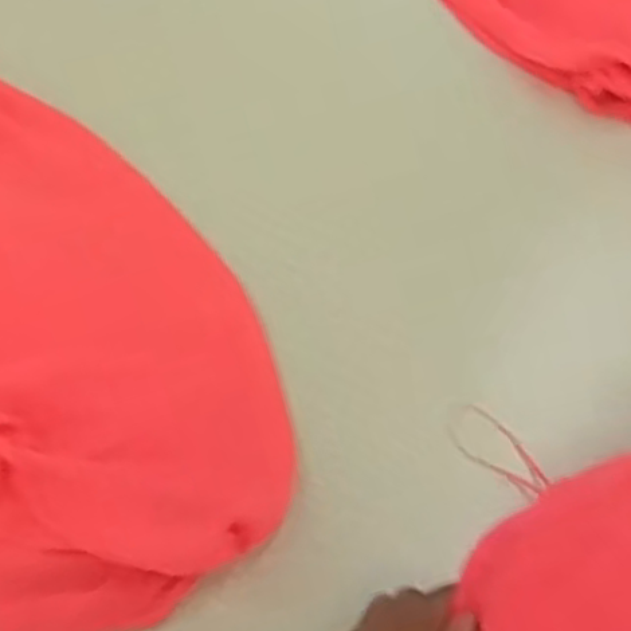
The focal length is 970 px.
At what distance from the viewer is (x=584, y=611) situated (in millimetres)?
545

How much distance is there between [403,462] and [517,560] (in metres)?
0.14

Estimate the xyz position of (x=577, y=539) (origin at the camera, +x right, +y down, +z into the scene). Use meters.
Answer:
(0.156, 0.133, 0.558)

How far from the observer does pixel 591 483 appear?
57.2 centimetres

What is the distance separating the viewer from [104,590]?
2.041ft

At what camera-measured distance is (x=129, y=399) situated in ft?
2.26

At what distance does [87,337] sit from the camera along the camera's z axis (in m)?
0.70

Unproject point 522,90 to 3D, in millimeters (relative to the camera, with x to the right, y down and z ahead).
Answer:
(171, -183, 795)

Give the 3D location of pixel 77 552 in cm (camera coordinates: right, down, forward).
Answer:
(-15.0, 15.1, 61.9)

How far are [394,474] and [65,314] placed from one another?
26.0 centimetres

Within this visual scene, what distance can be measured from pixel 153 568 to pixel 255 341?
185 mm

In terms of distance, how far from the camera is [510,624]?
0.56 meters

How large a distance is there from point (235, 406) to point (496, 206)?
0.26 metres

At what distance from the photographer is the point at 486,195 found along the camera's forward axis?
2.531 ft

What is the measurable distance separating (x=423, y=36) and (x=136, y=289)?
322 mm

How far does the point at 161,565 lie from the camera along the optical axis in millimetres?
635

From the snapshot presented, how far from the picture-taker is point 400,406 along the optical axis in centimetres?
71.3

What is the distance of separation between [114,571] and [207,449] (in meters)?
0.11
